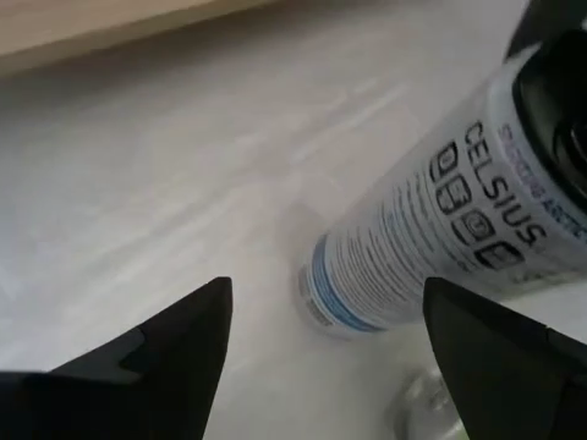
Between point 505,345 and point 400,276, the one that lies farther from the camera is point 400,276.
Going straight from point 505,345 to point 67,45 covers twenty-one centimetres.
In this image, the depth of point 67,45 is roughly eighteen centimetres.
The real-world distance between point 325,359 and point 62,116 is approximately nineteen centimetres.
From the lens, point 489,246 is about ten centimetres away.
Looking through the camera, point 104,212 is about twenty centimetres away.
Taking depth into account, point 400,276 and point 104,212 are fifteen centimetres apart.
